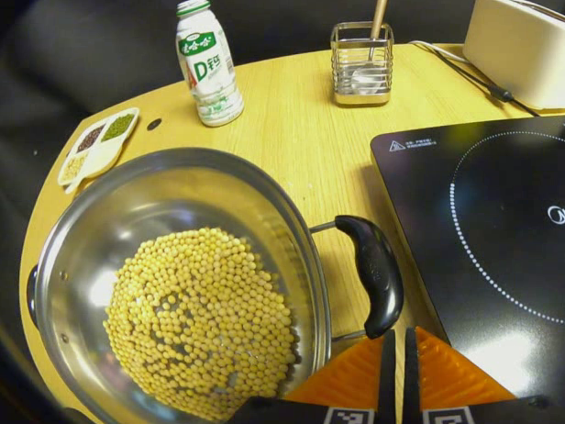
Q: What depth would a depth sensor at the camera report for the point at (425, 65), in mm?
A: Roughly 404 mm.
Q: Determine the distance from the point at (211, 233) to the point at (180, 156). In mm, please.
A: Straight line: 78 mm.
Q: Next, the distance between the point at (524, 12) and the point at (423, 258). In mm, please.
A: Estimated: 387 mm.
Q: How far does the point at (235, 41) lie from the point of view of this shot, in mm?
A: Around 514 mm.
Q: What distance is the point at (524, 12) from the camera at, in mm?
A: About 194 mm from the camera.
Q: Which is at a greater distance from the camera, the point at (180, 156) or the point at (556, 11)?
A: The point at (556, 11) lies farther out.
